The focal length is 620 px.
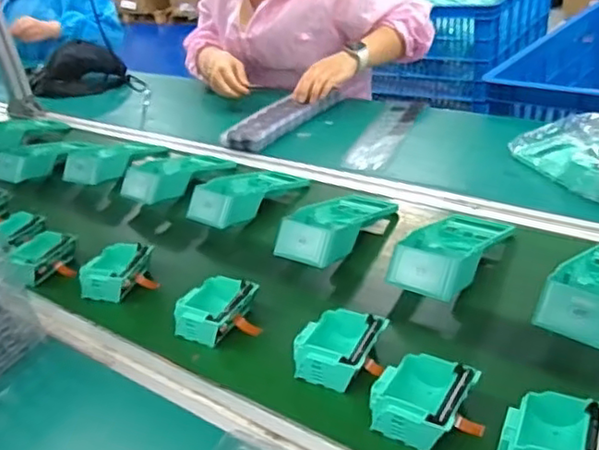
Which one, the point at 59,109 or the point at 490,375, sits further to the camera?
the point at 59,109

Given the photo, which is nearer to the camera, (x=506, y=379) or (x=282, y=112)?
(x=506, y=379)

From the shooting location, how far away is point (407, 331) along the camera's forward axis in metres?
0.643

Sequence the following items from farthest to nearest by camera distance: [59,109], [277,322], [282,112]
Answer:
[59,109]
[282,112]
[277,322]

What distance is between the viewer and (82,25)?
2.003 m

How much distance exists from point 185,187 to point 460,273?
493mm

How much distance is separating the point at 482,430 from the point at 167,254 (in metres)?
0.502

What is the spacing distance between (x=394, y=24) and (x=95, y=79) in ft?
2.582

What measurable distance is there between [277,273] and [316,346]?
0.708 ft

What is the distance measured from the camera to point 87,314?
30.05 inches

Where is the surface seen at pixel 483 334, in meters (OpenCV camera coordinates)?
(0.187, 0.111, 0.624)

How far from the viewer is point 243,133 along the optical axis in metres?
1.135

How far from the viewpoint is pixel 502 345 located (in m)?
0.607

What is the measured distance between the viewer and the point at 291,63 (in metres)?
1.360

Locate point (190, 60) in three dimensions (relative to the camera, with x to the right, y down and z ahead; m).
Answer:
(-0.253, -0.381, 1.448)

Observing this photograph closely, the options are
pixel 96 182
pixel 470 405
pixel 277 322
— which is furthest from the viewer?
pixel 96 182

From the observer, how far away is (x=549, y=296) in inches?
23.33

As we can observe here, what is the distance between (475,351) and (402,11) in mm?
868

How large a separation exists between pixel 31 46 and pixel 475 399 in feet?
6.214

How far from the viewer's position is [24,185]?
1090 millimetres

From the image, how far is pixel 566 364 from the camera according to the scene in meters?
0.576

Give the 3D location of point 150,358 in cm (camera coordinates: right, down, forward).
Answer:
(-15.7, 14.2, 65.4)

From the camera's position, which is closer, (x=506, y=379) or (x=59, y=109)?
(x=506, y=379)
